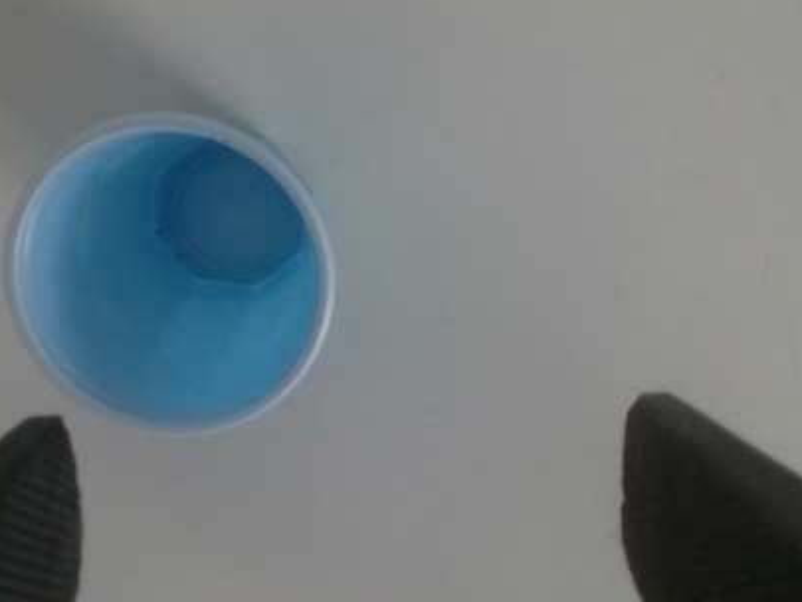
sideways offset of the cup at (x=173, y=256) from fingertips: Left: 50 mm.
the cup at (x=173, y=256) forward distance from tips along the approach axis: 147 mm.
